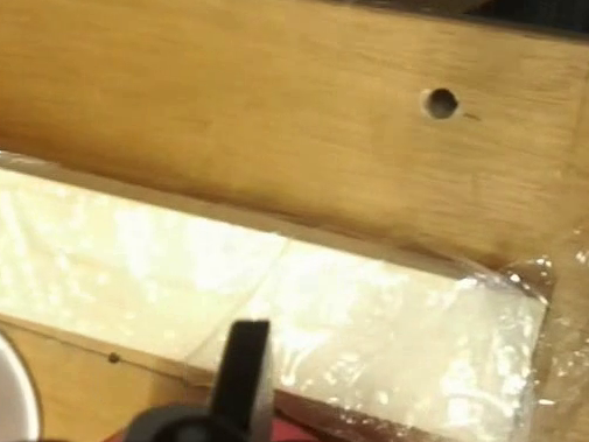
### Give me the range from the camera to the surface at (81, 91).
Around 30.1 centimeters.

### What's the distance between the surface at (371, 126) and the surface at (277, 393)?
Around 9.2 centimeters.

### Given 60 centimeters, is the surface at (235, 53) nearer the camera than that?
Yes.

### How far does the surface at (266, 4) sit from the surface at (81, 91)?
Around 7.8 centimeters.

